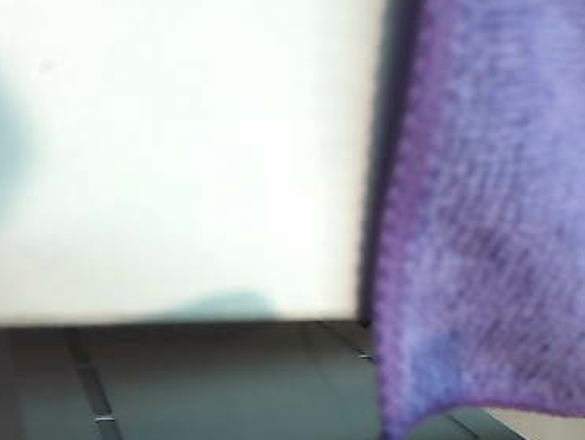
**Question:** Is the point at (351, 102) in front of the point at (534, 371), as seen from the camera? Yes or no?
**Answer:** Yes.

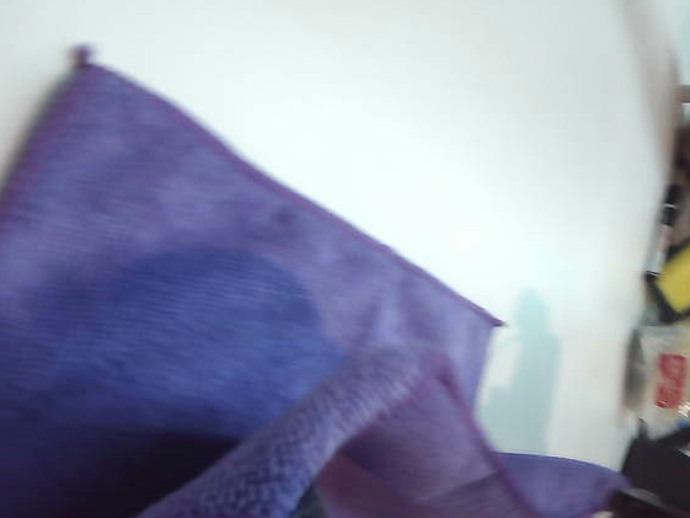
**Question:** Is the point at (233, 39) in front of the point at (103, 303), as seen from the camera? Yes or no?
**Answer:** No.

